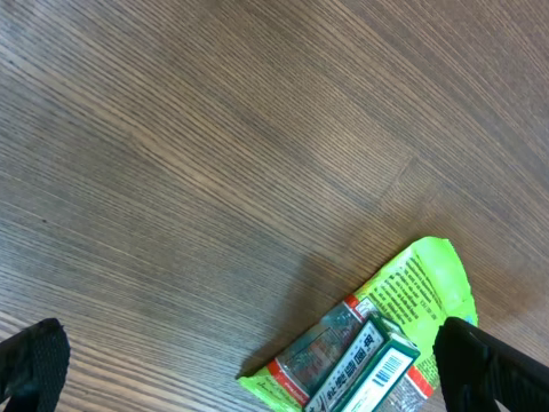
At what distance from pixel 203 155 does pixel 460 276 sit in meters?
0.220

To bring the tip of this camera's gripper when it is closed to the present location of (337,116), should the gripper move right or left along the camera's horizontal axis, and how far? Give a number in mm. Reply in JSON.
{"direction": "right", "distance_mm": 46}

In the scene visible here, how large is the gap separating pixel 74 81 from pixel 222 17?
0.282 feet

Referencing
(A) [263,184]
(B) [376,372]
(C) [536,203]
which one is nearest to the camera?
(A) [263,184]

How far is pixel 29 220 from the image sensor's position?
0.648ft

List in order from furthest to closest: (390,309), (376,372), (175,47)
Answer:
(390,309) > (376,372) > (175,47)

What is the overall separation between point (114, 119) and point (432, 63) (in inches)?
8.10

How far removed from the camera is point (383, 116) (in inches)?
9.89

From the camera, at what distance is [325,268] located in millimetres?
269

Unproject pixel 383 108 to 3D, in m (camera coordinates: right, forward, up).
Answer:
(0.072, 0.250, 0.065)

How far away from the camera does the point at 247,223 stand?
241 mm

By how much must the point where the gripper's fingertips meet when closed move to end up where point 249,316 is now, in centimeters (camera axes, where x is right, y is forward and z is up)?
(-1.2, 16.6, -4.4)

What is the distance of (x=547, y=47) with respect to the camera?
280 millimetres

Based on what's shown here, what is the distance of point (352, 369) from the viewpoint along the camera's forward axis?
26.4 cm

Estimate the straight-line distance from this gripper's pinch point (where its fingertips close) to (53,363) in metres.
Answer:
0.048

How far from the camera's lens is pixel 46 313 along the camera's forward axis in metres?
0.214

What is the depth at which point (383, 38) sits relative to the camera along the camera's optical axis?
0.775 ft

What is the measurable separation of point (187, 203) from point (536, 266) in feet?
1.041

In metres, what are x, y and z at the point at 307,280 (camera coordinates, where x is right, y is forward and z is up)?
(0.023, 0.267, -0.054)

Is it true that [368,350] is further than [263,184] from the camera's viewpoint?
Yes

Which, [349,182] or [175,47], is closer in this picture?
[175,47]

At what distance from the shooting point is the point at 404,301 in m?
0.282

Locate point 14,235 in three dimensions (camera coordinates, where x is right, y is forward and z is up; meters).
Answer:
(-0.144, 0.197, -0.016)

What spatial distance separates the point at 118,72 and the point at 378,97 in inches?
6.29

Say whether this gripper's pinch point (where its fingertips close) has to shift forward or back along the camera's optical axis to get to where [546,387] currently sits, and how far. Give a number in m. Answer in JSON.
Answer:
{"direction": "back", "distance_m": 0.031}

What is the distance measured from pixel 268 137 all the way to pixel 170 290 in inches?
4.52

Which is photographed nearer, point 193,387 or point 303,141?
point 303,141
